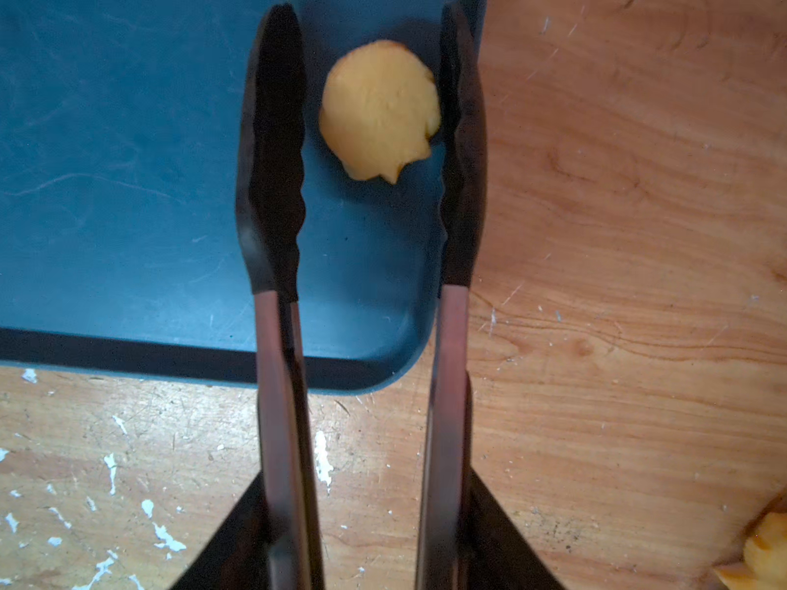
Is the tray at <57, 178> positioned to the right of the end effector? Write 1 for yes and 0 for no.
Answer:
0
To get to the tray at <57, 178> in this view, which way must the round yellow cookie slide, left or right?
Answer:
Left
Does moving the gripper forward 40mm result in the fingertips passing the tray at <57, 178>? Write 1 for yes and 0 for no.
Answer:
0
If the gripper were moved 90mm forward, would its fingertips stop short of the round yellow cookie? Write 1 for yes and 0 for no.
Answer:
0
